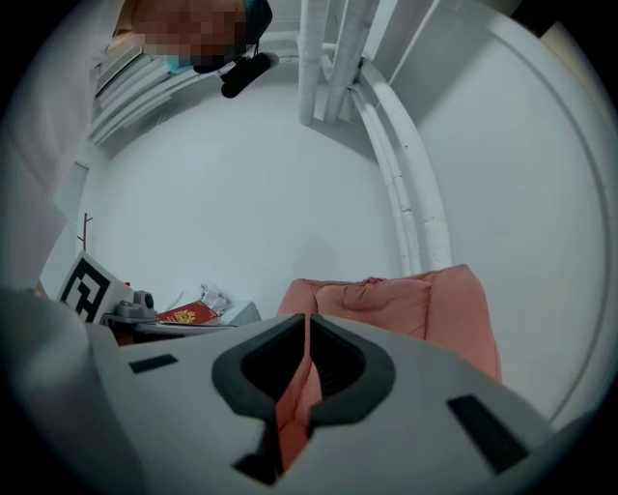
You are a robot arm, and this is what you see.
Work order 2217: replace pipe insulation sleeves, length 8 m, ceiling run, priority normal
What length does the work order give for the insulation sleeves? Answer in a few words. 8 m
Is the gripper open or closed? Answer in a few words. Nearly closed, with a narrow gap.
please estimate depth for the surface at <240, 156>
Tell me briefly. Looks like 91.1 cm.
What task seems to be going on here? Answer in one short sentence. The task isn't clear, as the gripper is just facing a room and isn't holding anything.
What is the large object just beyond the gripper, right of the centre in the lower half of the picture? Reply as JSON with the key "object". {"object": "pink padded chair"}
